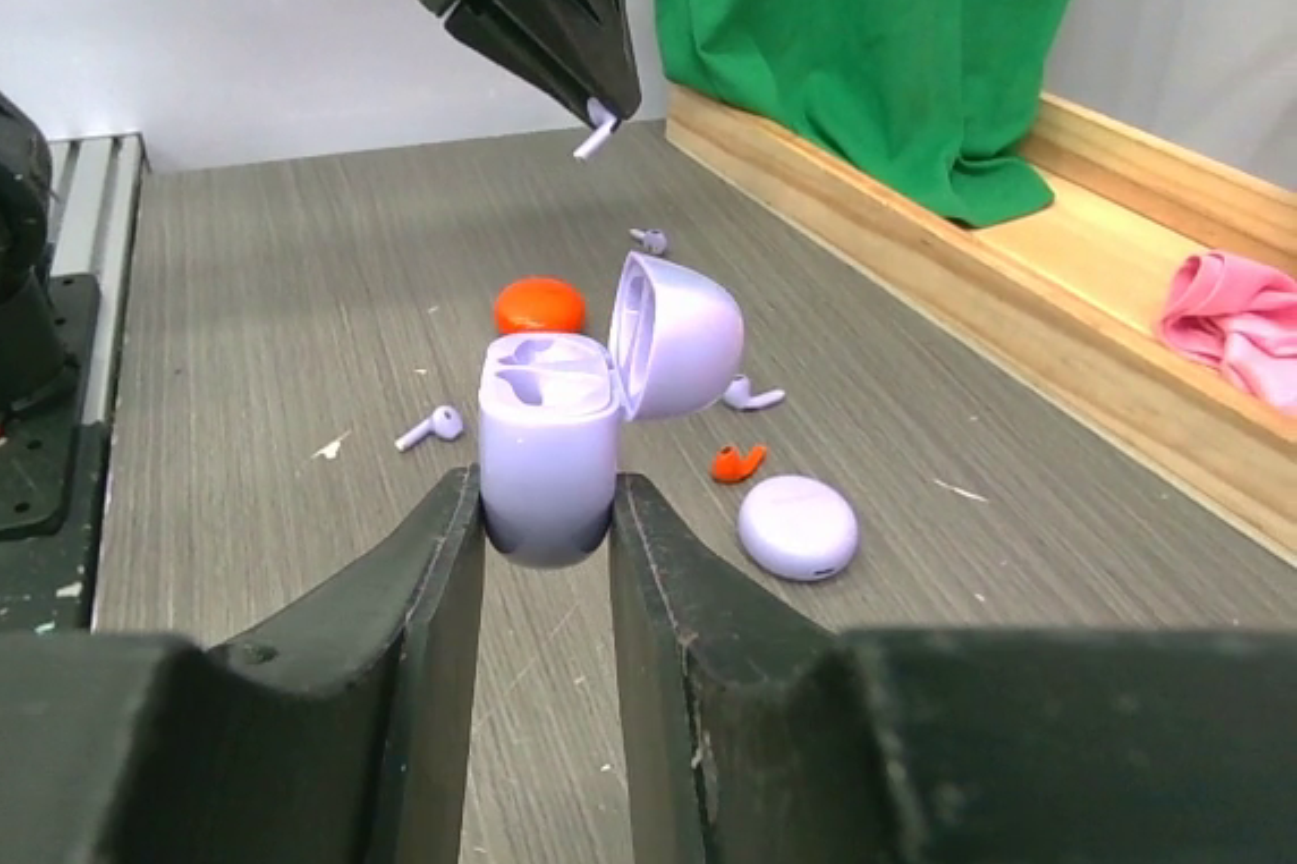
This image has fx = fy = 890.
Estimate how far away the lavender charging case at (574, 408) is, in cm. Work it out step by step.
Physical span ≈ 4.7 cm
Endpoints: (486, 517), (689, 269)
Span in the image = √((689 − 486)² + (517 − 269)²) = 320 px
Depth = focal length × physical span ÷ span in the image = 890 × 4.7 ÷ 320 = 13.1 cm
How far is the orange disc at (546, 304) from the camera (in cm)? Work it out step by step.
Physical span ≈ 4.8 cm
Endpoints: (495, 306), (583, 304)
Span in the image = √((583 − 495)² + (306 − 304)²) = 88 px
Depth = focal length × physical span ÷ span in the image = 890 × 4.8 ÷ 88 = 48.5 cm
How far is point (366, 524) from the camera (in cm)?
38.3
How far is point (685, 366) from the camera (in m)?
0.12
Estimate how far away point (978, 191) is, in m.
0.61
